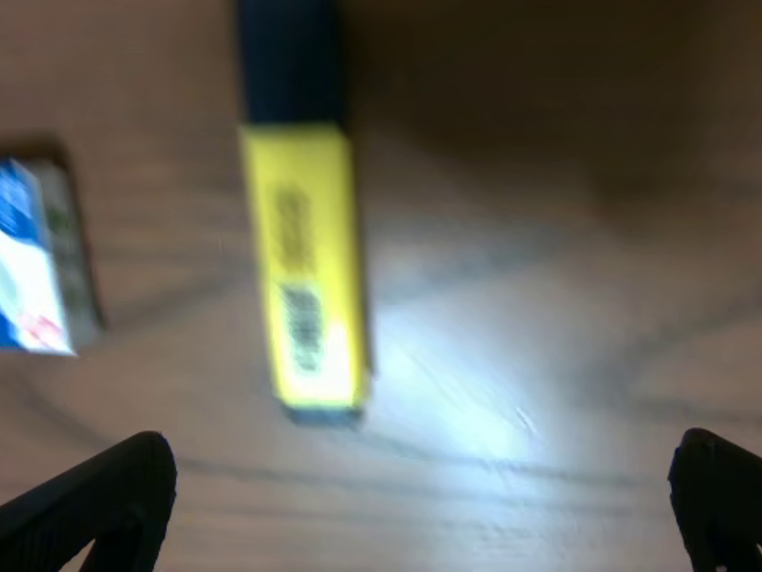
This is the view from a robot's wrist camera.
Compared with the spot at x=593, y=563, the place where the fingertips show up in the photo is higher.
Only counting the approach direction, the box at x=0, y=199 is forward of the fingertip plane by 59 millimeters.
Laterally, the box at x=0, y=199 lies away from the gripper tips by 111 millimeters to the left.
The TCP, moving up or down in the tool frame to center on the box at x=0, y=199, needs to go 35 millimeters up.
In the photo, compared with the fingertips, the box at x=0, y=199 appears higher.
